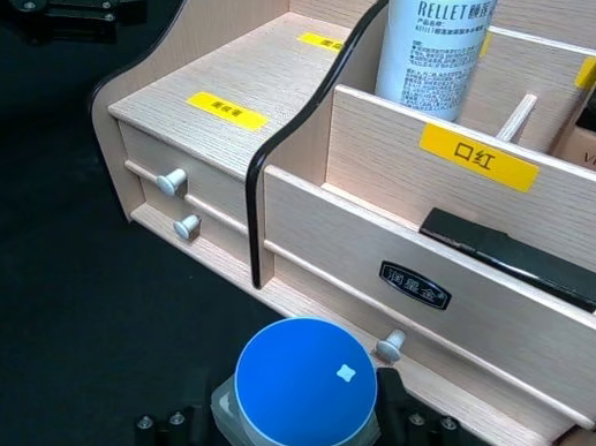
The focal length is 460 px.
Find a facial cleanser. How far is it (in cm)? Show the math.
Position in the image: (443, 31)
Edge pixels: (387, 19), (482, 43)
Size in the image = sqrt((482 - 387)**2 + (43 - 19)**2) = 98 px
Actual size ~ 4.2 cm
Depth = focal length * actual size / size in the image = 460 * 4.2 / 98 = 19.7 cm
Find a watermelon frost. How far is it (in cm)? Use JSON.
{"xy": [304, 383], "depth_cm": 16.9}
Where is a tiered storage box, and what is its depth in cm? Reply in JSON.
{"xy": [254, 66], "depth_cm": 28.3}
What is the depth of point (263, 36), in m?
0.31
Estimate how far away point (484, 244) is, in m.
0.20
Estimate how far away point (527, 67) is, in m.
0.22
